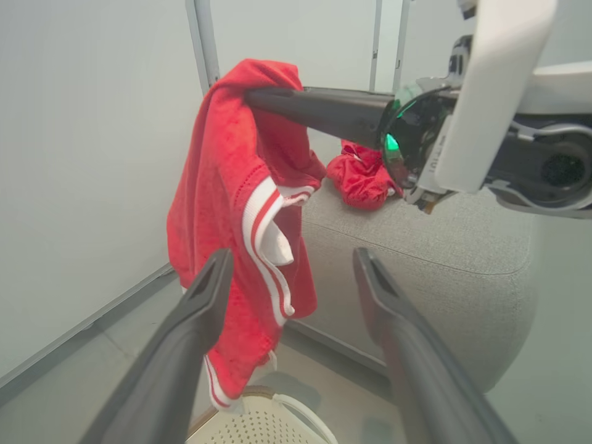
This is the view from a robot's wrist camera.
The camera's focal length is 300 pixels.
(1) In this image, is pixel column 119, row 41 over 100 cm away from the camera?
Solution: no
(2) In this image, is pixel column 265, row 47 over 200 cm away from the camera?
Solution: no
(3) In this image, is pixel column 66, row 136 over 100 cm away from the camera?
Solution: no
(4) In this image, is pixel column 327, row 371 over 100 cm away from the camera?
Solution: no
(5) In this image, is pixel column 322, row 214 over 30 cm away from the camera?
Solution: yes
(6) In this image, is pixel column 507, row 335 over 90 cm away from the camera?
Solution: no
(7) Pixel column 66, row 136 and pixel column 507, row 335: distance in centimetres?
Solution: 78.8
(8) Camera-to-pixel column 396, row 47 range in centimetres?
Solution: 138.5
